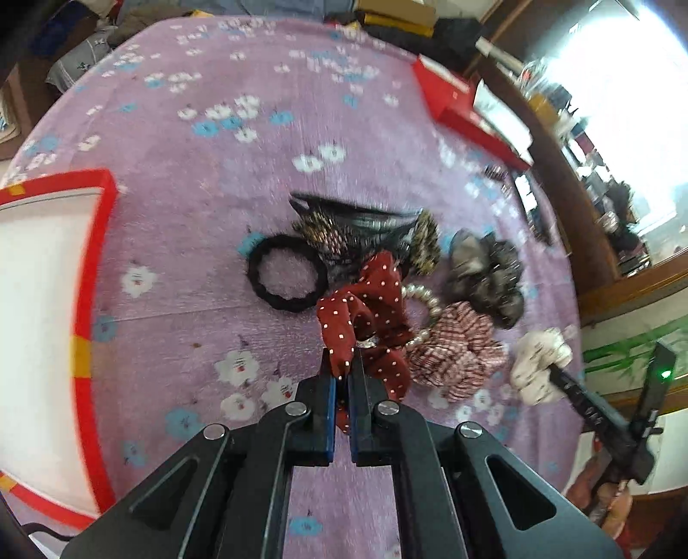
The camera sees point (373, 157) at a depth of 25.2 cm.
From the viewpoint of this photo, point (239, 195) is 18.8 cm away.
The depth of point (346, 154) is 24.0 cm.
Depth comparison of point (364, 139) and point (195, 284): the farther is point (364, 139).
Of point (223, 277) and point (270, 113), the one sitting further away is point (270, 113).
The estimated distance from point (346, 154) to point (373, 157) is 3.0 cm.
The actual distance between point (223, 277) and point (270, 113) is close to 18.5 cm.
